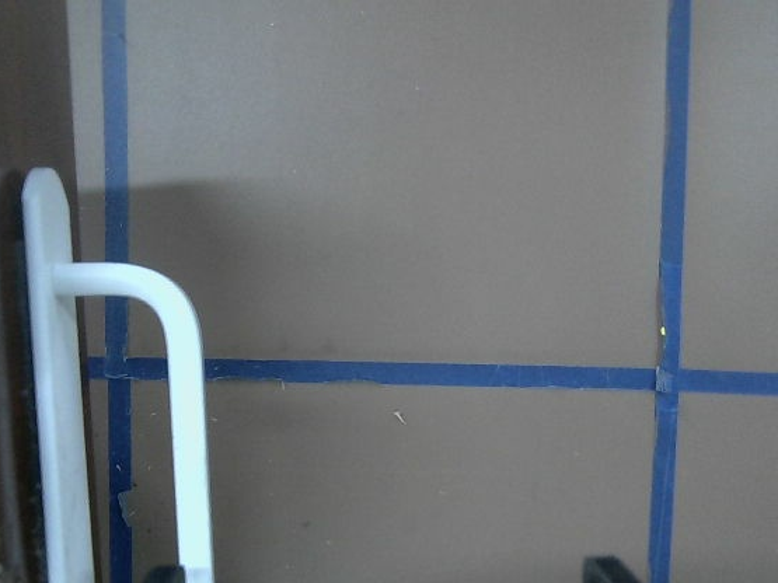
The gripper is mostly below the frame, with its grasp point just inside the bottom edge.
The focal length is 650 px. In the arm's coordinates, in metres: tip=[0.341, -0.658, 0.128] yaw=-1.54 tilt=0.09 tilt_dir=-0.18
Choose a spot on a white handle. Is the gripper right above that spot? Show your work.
White handle: pixel (56, 279)
Going straight down, the gripper lands at: (357, 466)
Gap right in the picture ≈ -0.069 m
Gap up in the picture ≈ 0.073 m
Picture right, in the arm's axes = (cos(yaw), sin(yaw)) = (cos(-1.54), sin(-1.54)) = (0.031, -1.000)
Picture up, in the arm's axes = (-sin(yaw), cos(yaw)) = (1.000, 0.031)
Move = gap right * picture right + gap up * picture up = -0.069 * (0.031, -1.000) + 0.073 * (1.000, 0.031) = (0.071, 0.071) m
Goal = tip + move = (0.341, -0.658) + (0.071, 0.071) = (0.412, -0.587) m
Distance to move = sqrt(0.071^2 + 0.071^2) = 0.100 m
Lined up (within 0.02 m)? 0.100 >= 0.02, so no
